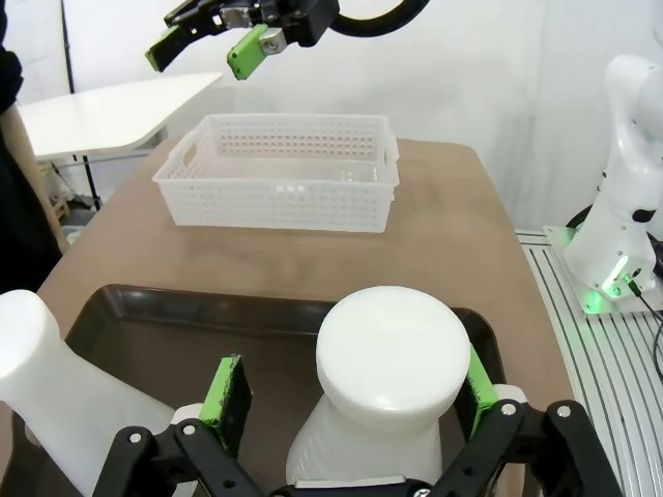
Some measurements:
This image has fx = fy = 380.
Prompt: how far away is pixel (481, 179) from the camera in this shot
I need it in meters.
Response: Relative to the camera, pixel (481, 179) sits at a depth of 0.553 m.

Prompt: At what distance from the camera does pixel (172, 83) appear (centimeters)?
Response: The camera sees pixel (172, 83) at a depth of 102.0 cm.

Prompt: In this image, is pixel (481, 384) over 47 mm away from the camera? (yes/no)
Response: Yes

